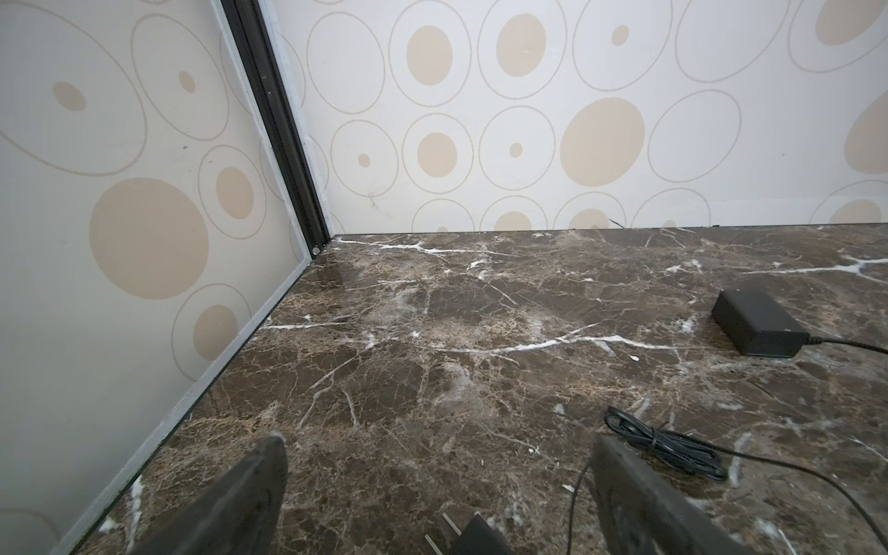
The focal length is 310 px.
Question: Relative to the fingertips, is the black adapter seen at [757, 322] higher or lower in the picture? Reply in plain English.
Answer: The black adapter seen at [757, 322] is higher in the picture.

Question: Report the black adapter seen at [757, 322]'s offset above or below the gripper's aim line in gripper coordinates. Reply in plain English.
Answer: Move the gripper 0.048 metres down.

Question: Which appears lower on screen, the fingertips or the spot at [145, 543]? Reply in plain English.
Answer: In the photo, the spot at [145, 543] appears lower than the fingertips.

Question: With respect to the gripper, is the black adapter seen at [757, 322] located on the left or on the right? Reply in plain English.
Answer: For the black adapter seen at [757, 322], it's right.

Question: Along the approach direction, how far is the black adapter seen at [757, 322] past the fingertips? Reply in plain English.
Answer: Still 0.134 metres.

